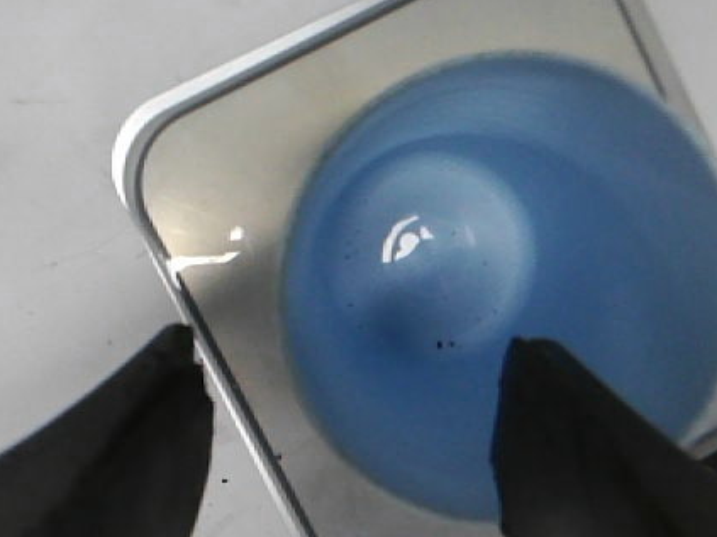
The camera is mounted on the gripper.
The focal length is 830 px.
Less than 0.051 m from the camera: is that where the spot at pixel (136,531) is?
no
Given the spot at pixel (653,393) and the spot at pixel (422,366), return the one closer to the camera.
the spot at pixel (653,393)
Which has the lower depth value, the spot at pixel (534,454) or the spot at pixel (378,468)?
the spot at pixel (534,454)
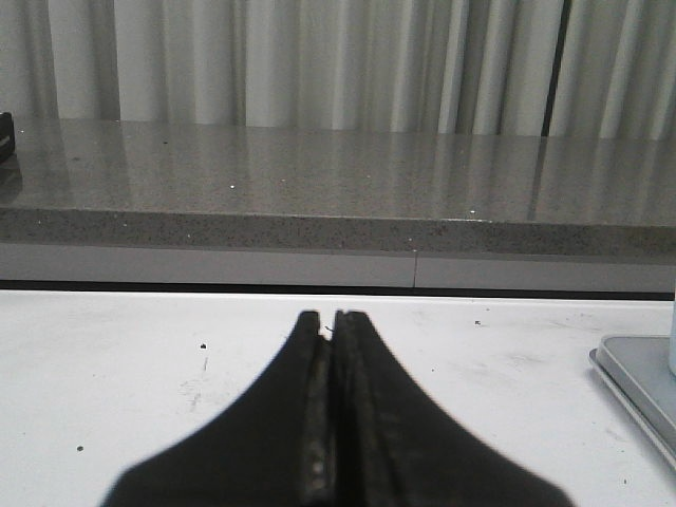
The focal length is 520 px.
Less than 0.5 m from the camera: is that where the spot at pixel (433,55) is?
no
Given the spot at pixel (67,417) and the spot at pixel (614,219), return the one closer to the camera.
the spot at pixel (67,417)
